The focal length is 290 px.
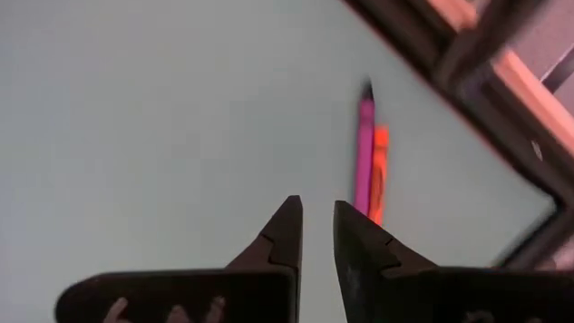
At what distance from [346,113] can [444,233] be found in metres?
0.100

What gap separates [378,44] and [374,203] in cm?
9.0

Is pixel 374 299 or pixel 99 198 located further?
pixel 99 198

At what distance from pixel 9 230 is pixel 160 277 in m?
0.200

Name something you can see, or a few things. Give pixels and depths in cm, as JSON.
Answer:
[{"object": "orange crayon", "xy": [376, 176], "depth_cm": 17.0}, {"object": "purple paper-wrapped crayon", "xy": [365, 154], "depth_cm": 16.8}]

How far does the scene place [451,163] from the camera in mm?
177

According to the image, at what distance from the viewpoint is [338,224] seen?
8.7cm

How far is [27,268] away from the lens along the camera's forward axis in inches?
6.92

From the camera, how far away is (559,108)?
154 mm

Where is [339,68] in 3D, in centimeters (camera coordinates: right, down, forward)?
(2.9, -5.2, 16.5)

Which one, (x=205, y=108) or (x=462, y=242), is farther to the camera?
(x=462, y=242)

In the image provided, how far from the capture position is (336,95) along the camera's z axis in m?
0.167

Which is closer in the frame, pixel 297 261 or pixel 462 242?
pixel 297 261

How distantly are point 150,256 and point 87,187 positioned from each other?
0.176 feet

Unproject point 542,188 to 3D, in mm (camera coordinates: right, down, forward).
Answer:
(159, 17, 178)

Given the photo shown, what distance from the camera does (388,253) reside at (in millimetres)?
66

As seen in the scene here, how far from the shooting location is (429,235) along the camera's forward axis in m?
0.185

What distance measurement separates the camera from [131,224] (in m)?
0.175
